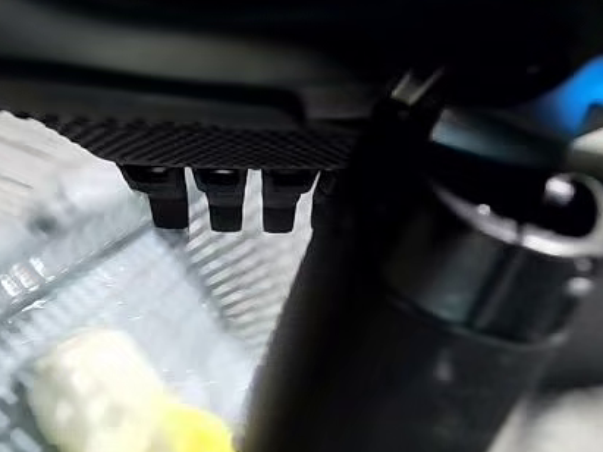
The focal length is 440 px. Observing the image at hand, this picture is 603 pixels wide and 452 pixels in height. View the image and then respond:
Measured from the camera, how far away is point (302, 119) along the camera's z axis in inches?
2.50

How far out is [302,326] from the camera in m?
0.062

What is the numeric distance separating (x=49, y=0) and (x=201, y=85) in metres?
0.018

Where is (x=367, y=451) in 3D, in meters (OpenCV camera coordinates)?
(0.009, 0.031, 0.059)

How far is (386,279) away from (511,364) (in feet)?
0.059

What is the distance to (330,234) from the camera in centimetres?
6.1

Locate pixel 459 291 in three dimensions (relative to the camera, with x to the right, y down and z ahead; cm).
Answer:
(1.7, 0.7, 5.0)

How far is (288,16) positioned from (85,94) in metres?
0.029

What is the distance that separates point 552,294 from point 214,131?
50 mm

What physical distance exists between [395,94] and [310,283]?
26 millimetres

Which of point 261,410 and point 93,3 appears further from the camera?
point 261,410

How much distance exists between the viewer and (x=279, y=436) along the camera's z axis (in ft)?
0.217

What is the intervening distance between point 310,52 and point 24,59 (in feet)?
0.105

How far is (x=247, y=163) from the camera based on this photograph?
8.5 centimetres

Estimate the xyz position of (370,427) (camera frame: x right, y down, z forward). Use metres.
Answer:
(0.009, 0.027, 0.058)

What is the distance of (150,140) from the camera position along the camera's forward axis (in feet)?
0.246

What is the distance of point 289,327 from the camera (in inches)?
2.57

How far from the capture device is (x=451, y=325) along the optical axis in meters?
0.051

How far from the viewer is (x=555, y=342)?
5.5 cm
